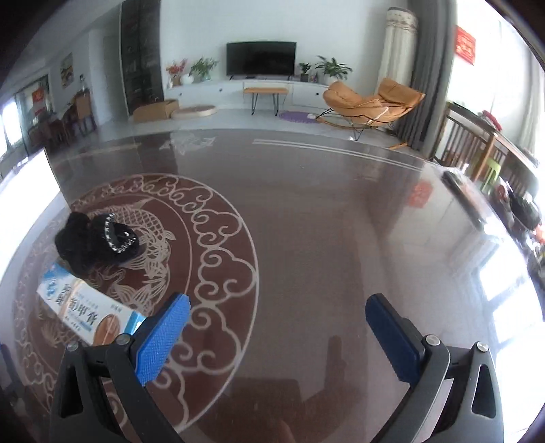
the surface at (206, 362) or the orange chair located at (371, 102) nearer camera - the surface at (206, 362)
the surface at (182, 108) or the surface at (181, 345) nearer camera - the surface at (181, 345)
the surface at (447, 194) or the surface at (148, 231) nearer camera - the surface at (148, 231)
